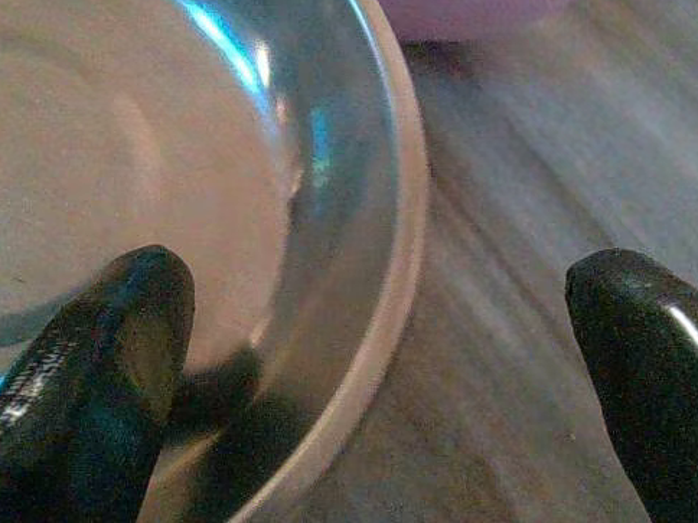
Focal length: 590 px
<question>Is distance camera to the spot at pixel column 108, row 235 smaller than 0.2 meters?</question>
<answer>yep</answer>
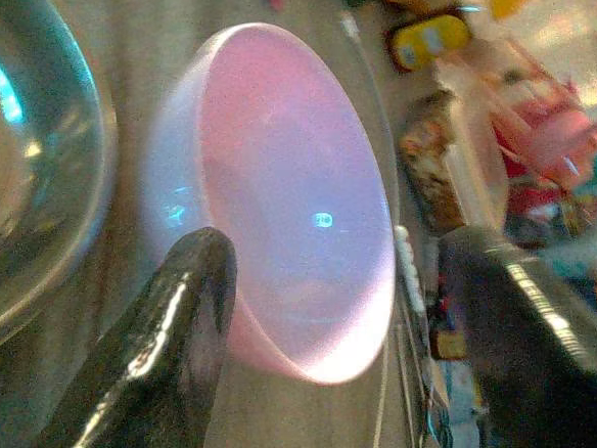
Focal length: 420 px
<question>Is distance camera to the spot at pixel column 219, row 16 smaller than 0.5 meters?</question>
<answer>yep</answer>
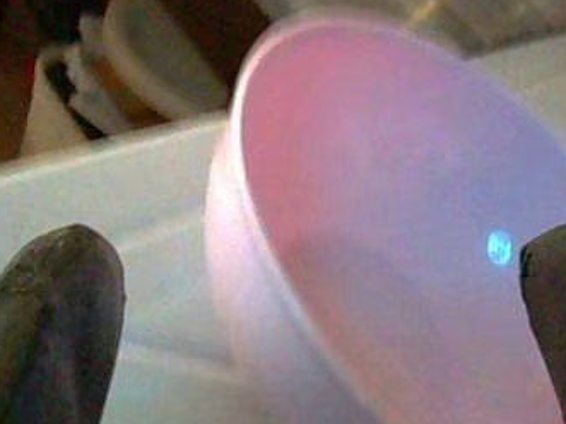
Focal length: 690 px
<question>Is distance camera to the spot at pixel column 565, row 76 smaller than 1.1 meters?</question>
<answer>yep</answer>
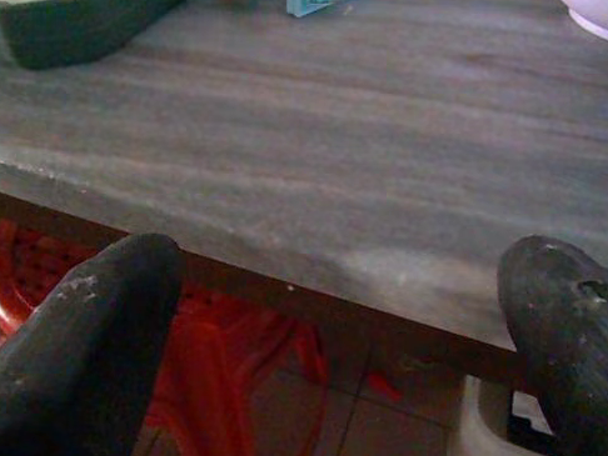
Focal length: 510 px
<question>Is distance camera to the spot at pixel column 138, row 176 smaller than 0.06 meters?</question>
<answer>nope</answer>
